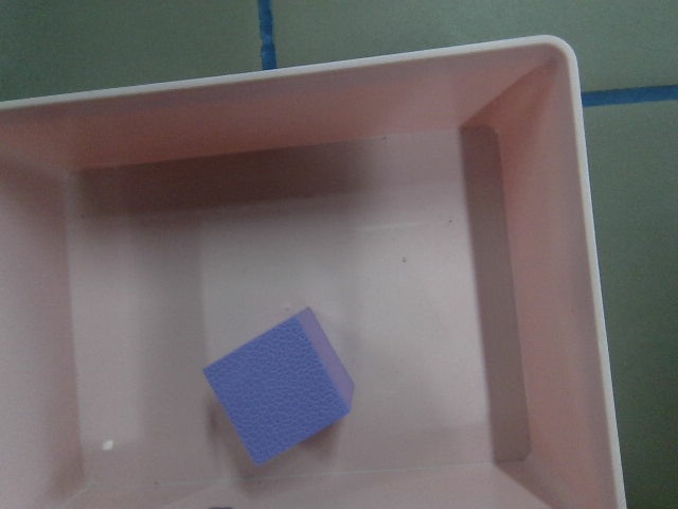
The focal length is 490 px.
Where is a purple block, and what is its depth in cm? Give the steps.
Location: (283, 386)
Endpoints: (255, 338), (311, 435)
Size in pixels = √((311 − 255)² + (435 − 338)²) = 112 px
Actual size ≈ 6.1 cm
Distance from the camera = focal length × actual size ÷ size in pixels = 490 × 6.1 ÷ 112 = 26.7 cm
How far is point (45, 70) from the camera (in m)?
0.354
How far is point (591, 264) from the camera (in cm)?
22.7
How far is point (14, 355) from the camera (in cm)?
29.7
